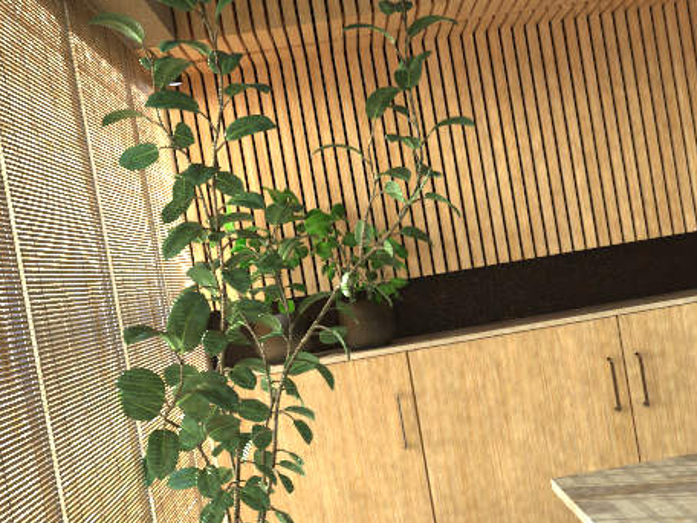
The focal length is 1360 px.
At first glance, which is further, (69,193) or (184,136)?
(184,136)

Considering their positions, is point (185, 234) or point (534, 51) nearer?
point (185, 234)

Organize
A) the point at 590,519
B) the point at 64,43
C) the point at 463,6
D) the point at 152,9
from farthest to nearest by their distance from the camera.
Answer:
1. the point at 463,6
2. the point at 152,9
3. the point at 64,43
4. the point at 590,519

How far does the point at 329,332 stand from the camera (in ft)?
19.4

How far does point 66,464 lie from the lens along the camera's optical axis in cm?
420

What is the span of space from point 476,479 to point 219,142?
2.57m

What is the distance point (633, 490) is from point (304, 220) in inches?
179

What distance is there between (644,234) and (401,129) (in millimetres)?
1650

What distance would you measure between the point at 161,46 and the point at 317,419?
3262 millimetres

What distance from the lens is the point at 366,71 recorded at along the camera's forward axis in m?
8.38

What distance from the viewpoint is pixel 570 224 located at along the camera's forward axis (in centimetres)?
837

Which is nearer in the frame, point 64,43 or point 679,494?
point 679,494

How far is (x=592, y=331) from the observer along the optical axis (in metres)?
7.75

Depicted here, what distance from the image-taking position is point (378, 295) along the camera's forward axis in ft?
26.1

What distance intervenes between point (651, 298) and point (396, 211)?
5.53 ft

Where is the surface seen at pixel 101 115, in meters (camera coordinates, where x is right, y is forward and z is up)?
(-1.06, 5.98, 0.63)

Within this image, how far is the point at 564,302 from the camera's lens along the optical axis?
8.56m

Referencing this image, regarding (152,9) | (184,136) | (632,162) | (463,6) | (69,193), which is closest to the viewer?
(69,193)

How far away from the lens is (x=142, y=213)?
6681 millimetres

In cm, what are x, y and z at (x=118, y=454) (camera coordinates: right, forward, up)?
(-84, 503, -71)

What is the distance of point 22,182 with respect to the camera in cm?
428

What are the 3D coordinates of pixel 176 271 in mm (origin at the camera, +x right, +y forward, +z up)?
(-943, 7602, -57)

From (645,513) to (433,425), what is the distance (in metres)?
4.06
